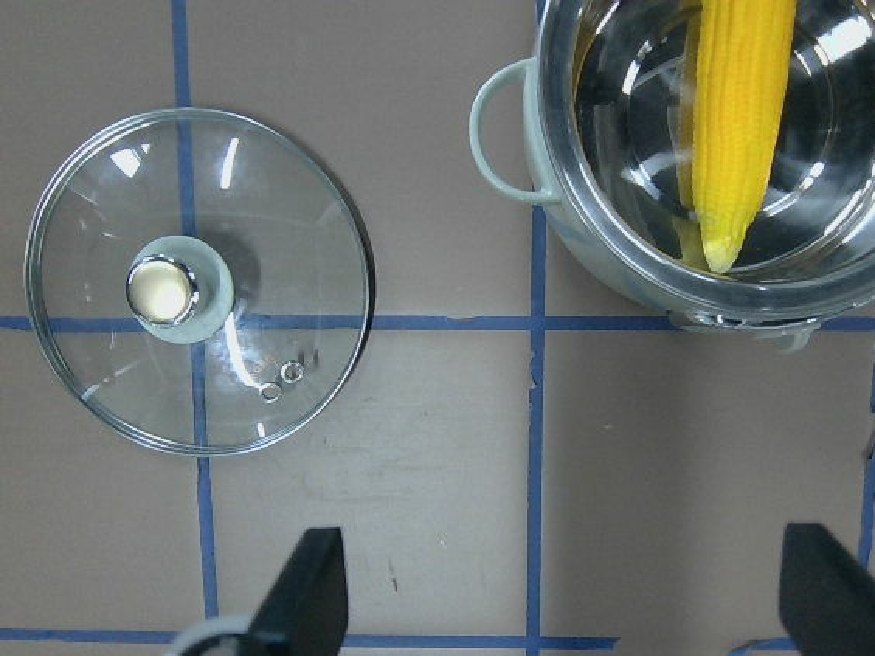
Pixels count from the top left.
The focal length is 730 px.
Query: To separate the lid from the corn by inserting the gripper between them, on which side of the corn does it enter in the image, left or right? Answer in JSON.
Result: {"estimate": "left"}
Query: If a tape measure were stretched from the corn to the lid, which way would it unroll in the image, right or left? Answer in JSON.
Result: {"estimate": "left"}
Query: Suppose the gripper picks items starting from the bottom of the frame and working up. Which of the corn or the lid does it pick second? Answer in JSON.
Result: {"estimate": "the corn"}
Query: Were the photo printed and hung upside down on a wall, which of the lid or the corn would be seen nearer the floor? Answer in JSON.
Result: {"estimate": "the corn"}
